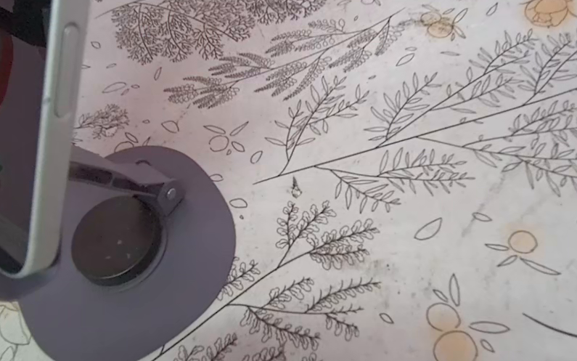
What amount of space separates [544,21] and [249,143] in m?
0.133

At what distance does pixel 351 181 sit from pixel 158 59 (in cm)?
11.1

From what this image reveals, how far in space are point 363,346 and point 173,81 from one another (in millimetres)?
138

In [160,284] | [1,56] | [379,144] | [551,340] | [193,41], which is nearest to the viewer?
[1,56]

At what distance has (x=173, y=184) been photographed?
185mm

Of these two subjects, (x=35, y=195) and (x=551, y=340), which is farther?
(x=551, y=340)

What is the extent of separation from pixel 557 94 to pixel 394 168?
0.069m

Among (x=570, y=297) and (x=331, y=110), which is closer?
(x=570, y=297)

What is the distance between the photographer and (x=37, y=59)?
0.091 m

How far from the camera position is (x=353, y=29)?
0.228 m

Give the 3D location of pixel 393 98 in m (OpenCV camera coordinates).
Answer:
(0.042, -0.031, 0.205)

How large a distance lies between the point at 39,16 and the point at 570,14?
21.2cm

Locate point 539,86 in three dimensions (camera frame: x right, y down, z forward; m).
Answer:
(0.097, -0.033, 0.200)

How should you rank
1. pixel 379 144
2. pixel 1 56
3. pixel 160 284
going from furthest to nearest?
pixel 379 144 → pixel 160 284 → pixel 1 56

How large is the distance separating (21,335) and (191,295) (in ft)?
0.208

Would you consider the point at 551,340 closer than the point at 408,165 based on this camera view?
Yes

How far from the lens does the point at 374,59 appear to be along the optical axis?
0.217 meters

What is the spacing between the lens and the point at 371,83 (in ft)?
0.689

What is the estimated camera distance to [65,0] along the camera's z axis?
8.6 cm

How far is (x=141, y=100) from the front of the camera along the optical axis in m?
0.220

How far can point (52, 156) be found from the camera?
0.098 metres

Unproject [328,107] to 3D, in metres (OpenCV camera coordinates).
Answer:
(0.016, -0.027, 0.206)

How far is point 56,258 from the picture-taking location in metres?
0.112
